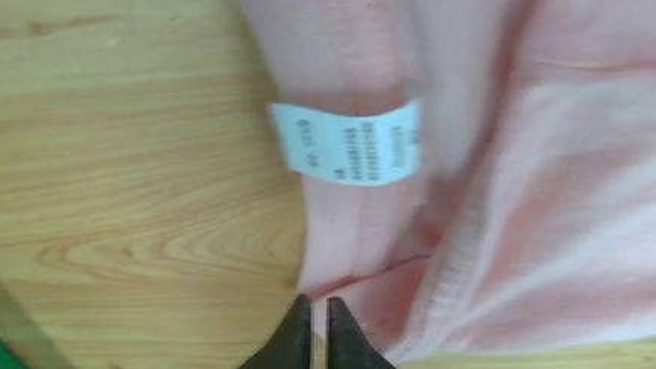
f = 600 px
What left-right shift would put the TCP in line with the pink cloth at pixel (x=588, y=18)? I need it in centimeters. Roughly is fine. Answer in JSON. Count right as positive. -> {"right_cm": 5}
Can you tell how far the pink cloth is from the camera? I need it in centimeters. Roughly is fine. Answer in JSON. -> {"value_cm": 12}
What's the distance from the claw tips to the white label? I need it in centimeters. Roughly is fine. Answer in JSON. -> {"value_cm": 4}
